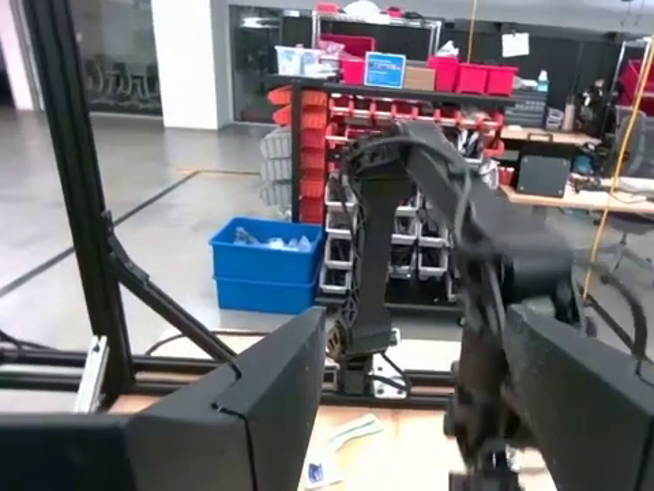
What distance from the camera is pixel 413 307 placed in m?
2.446

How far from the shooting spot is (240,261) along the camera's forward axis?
241.9 cm

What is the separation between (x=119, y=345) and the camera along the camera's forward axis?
67.8 cm

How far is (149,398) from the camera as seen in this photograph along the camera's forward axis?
2.290 ft

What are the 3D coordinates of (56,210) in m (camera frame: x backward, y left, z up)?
(-3.791, 2.187, 0.283)

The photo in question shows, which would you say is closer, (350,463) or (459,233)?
(459,233)

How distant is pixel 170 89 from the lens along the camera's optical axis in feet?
19.349

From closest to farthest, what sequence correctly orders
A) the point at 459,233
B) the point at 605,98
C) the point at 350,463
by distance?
the point at 459,233 → the point at 350,463 → the point at 605,98

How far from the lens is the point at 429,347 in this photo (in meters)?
0.822

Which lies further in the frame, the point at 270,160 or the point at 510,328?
the point at 270,160

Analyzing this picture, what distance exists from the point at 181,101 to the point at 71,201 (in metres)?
5.867

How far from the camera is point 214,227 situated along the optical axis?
3616mm

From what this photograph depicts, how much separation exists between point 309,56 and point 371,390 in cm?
228.4

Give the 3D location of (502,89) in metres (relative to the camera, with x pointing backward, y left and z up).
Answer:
(-2.119, -0.877, 0.781)

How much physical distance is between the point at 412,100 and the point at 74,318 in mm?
2041

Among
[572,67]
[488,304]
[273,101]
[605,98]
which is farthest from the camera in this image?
[572,67]

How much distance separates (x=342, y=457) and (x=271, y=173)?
2432mm

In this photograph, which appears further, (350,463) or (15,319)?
(15,319)

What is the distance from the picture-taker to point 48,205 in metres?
3.915

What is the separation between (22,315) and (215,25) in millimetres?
4496

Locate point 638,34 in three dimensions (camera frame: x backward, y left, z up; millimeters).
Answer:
(-4765, -3632, 2465)

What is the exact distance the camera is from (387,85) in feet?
7.059

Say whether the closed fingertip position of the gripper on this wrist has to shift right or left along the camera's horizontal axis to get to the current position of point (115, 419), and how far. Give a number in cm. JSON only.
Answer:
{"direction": "left", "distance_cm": 3.8}

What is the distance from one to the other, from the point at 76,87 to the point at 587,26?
5962 millimetres

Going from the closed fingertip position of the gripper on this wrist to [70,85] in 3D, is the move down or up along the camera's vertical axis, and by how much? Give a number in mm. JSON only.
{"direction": "up", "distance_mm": 204}

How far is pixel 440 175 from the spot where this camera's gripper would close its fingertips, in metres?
0.303

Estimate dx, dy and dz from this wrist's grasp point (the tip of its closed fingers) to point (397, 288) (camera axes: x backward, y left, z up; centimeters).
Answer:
(-240.6, -38.9, -22.8)
